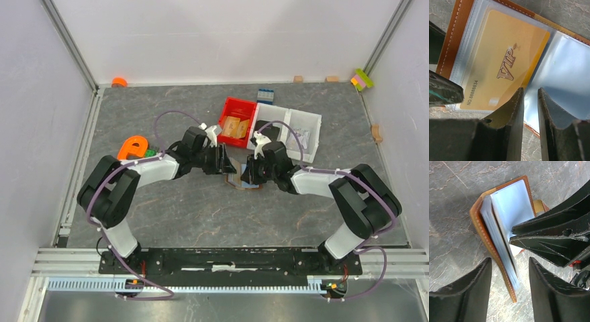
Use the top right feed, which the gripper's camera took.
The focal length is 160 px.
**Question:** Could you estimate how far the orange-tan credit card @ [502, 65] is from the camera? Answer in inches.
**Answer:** Estimated at 5.2 in.

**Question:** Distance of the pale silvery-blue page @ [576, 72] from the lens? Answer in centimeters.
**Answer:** 14.0 cm from the camera.

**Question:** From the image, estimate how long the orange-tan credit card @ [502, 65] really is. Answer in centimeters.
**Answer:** Roughly 8.5 cm at its longest.

